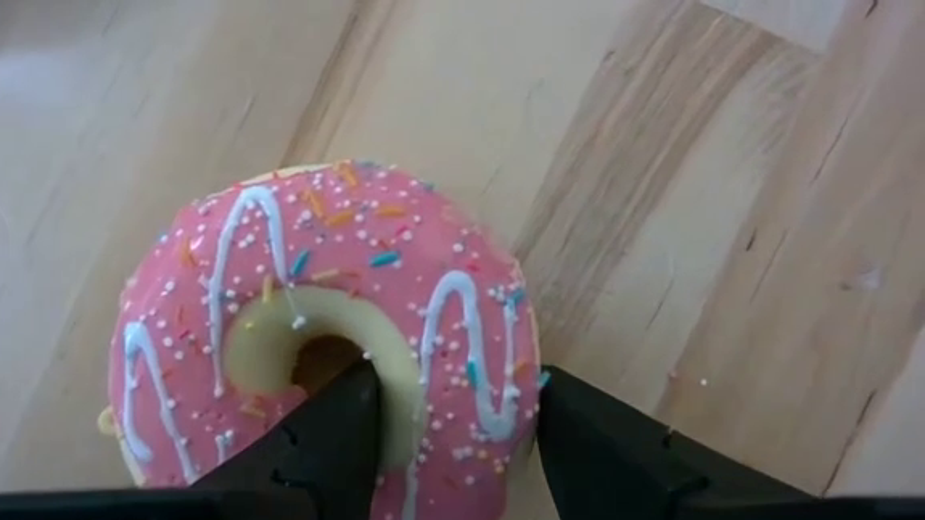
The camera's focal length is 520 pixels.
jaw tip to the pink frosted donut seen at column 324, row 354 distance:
3.1 centimetres.
